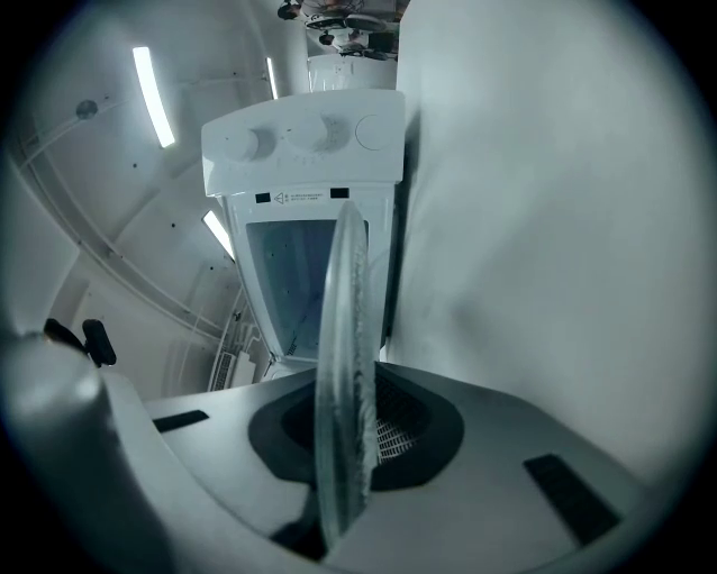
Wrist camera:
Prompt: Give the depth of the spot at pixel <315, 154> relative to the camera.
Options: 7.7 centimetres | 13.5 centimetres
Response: 13.5 centimetres

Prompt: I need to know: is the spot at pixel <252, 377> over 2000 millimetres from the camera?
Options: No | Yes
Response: Yes

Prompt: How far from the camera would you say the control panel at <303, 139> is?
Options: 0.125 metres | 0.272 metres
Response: 0.125 metres

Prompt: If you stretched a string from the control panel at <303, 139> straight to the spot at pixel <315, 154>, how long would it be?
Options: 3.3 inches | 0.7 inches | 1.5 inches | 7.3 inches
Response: 0.7 inches

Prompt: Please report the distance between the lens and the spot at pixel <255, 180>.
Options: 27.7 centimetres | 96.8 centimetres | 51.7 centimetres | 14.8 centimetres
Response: 14.8 centimetres

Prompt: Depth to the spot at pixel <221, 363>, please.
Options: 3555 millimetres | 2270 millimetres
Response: 2270 millimetres

